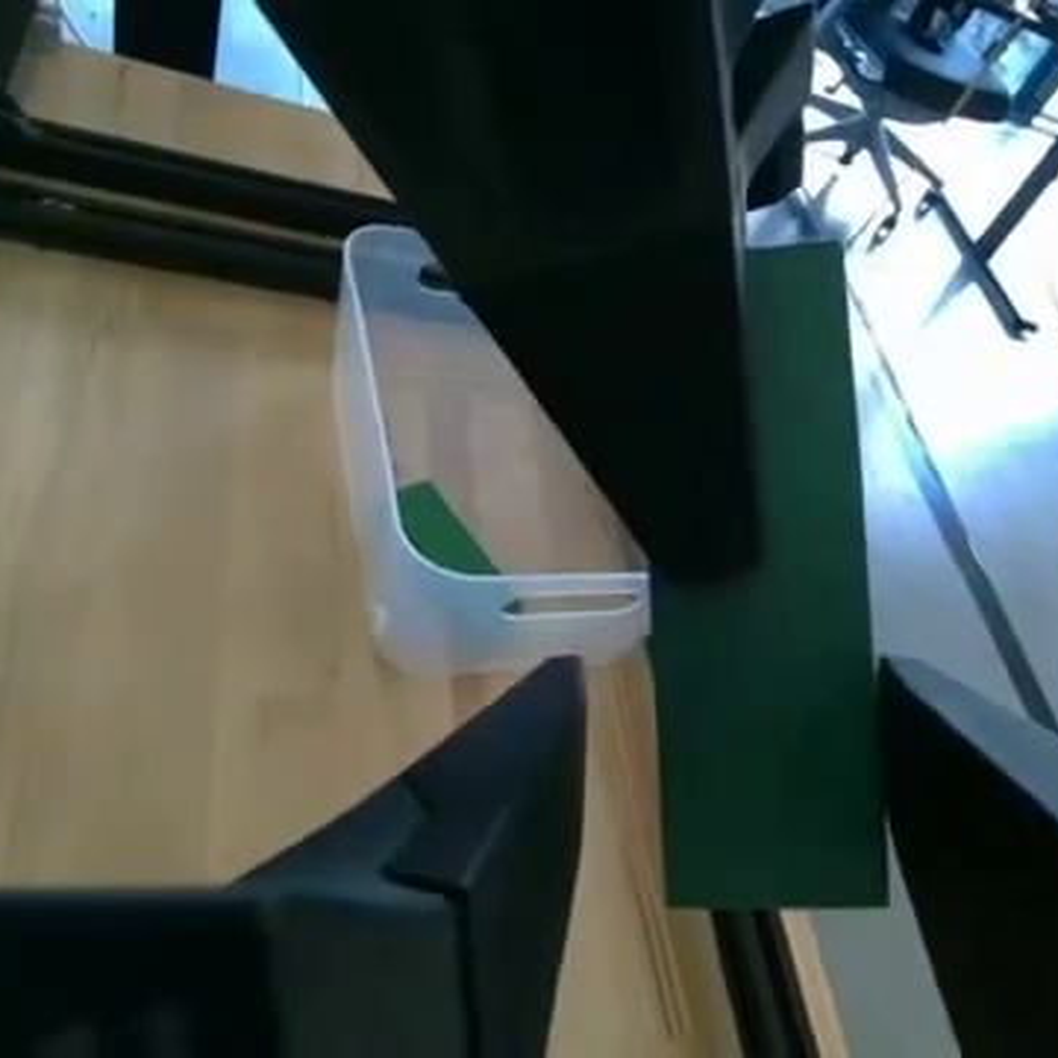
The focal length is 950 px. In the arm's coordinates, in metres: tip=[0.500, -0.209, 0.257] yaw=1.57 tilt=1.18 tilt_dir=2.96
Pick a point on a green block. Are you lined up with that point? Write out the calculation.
Green block: pixel (759, 636)
Where the gripper would land if lowered vertically: (741, 693)
Gap right in the picture: about -0.002 m
Gap up in the picture: about 0.001 m
Picture right, in the arm's axes = (cos(yaw), sin(yaw)) = (cos(1.57), sin(1.57)) = (0.001, 1.000)
Picture up, in the arm's axes = (-sin(yaw), cos(yaw)) = (-1.000, 0.001)
Move = gap right * picture right + gap up * picture up = -0.002 * (0.001, 1.000) + 0.001 * (-1.000, 0.001) = (-0.001, -0.002) m
Target = tip + move = (0.500, -0.209) + (-0.001, -0.002) = (0.499, -0.211) m
Length of the move = sqrt((-0.001)^2 + (-0.002)^2) = 0.002 m
Lined up (within 0.02 m)? 0.002 < 0.02, so yes
